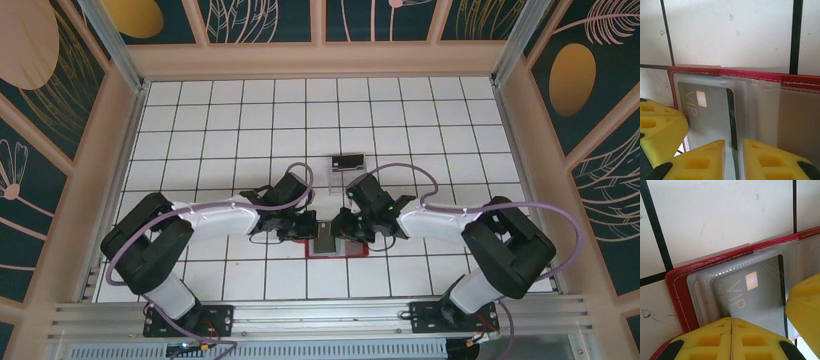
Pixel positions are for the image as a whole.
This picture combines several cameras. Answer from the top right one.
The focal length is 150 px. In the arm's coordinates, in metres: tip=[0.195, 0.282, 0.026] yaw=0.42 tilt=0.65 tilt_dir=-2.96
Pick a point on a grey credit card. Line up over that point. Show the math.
Grey credit card: pixel (708, 113)
Spot straight below the gripper: (736, 144)
Error right in the image ≈ -0.024 m
Error up in the image ≈ 0.016 m
Image right, in the arm's axes = (cos(yaw), sin(yaw)) = (cos(0.42), sin(0.42)) = (0.913, 0.408)
Image up, in the arm's axes = (-sin(yaw), cos(yaw)) = (-0.408, 0.913)
Move = error right × image right + error up × image up = -0.024 × (0.913, 0.408) + 0.016 × (-0.408, 0.913) = (-0.028, 0.005) m
Target = tip + move = (0.195, 0.282) + (-0.028, 0.005) = (0.167, 0.287) m
Length of the move = √((-0.028)² + 0.005²) = 0.028 m
Lined up before the move (within 0.02 m)? 0.028 ≥ 0.02, so no
